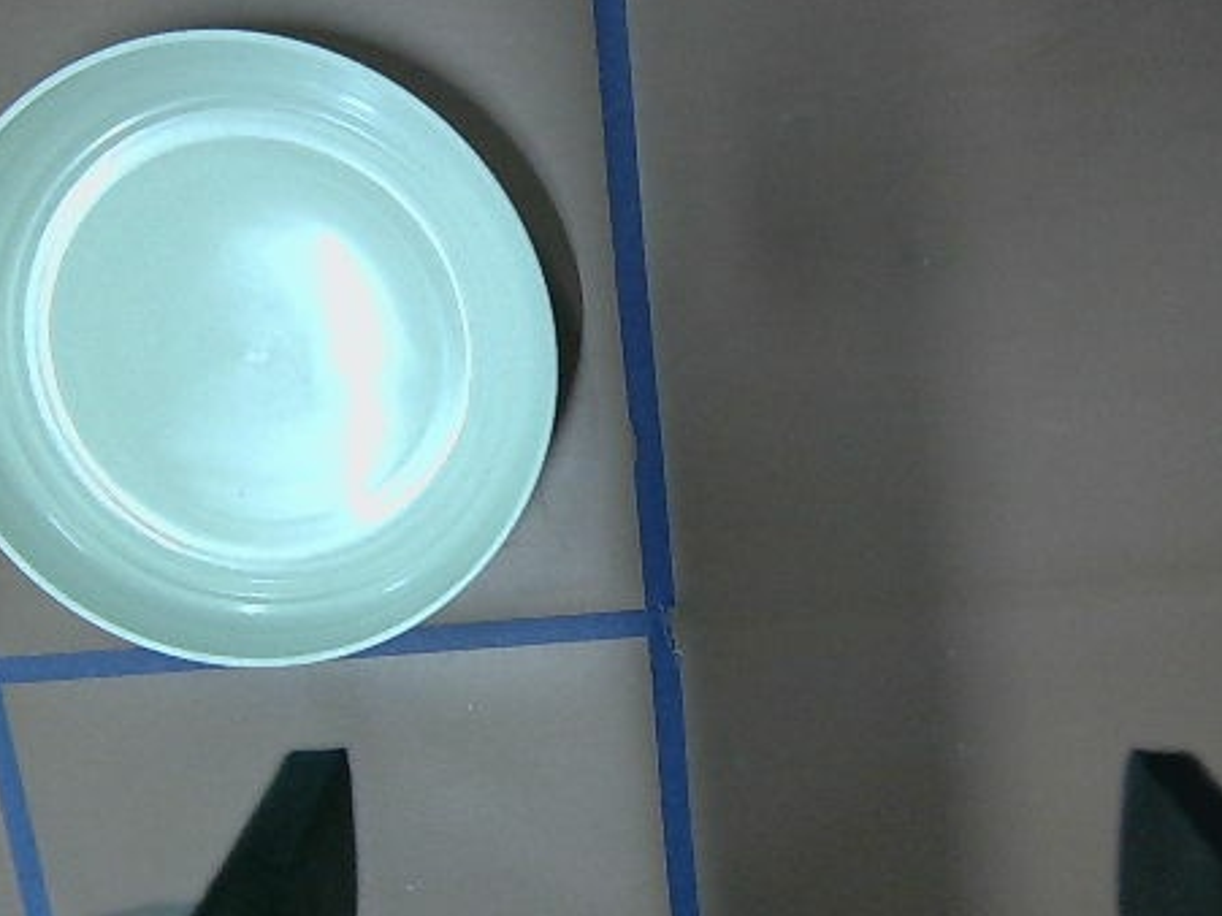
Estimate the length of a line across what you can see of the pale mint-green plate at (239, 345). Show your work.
Actual size: about 20.0 cm
Edges: (237, 33), (237, 662)
Size in the image = 662 - 33 = 629 px
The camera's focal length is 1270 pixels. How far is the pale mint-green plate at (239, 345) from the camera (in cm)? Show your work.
Depth = focal length * actual size / size in the image = 1270 * 20.0 / 629 = 40.4 cm
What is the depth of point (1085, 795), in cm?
44.8
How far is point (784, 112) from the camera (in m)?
0.393
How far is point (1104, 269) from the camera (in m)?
0.402
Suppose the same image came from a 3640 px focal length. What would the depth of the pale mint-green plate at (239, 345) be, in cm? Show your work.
Depth = focal length * actual size / size in the image = 3640 * 20.0 / 629 = 115.7 cm
